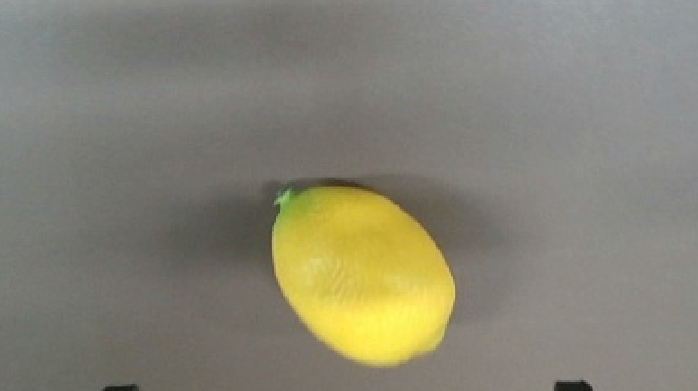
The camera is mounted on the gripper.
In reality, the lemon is 7.1 cm wide.
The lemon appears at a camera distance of 26.7 cm.
